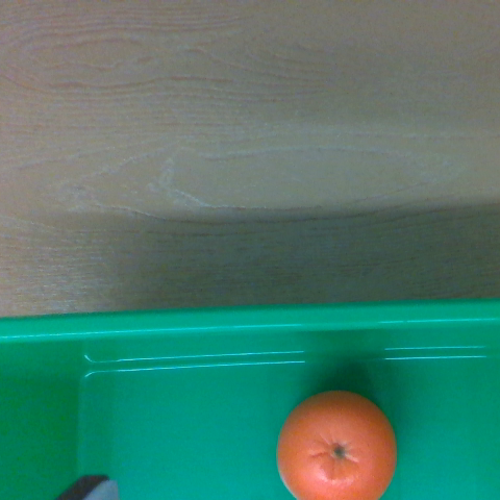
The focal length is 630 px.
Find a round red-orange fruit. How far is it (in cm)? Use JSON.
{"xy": [336, 445], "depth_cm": 35.7}
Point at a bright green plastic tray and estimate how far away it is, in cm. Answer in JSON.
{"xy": [498, 391], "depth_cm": 42.7}
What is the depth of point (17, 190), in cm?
45.1
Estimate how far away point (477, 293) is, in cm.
43.7
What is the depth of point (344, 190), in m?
0.445
